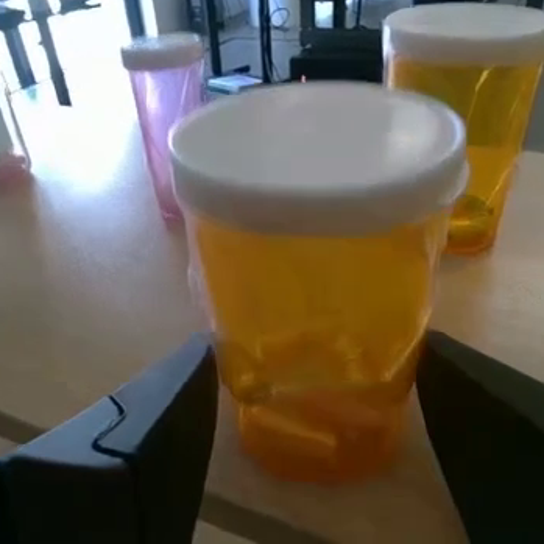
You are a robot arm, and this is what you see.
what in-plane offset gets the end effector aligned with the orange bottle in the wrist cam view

left by 4 millimetres, up by 25 millimetres

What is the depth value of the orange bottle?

75 millimetres

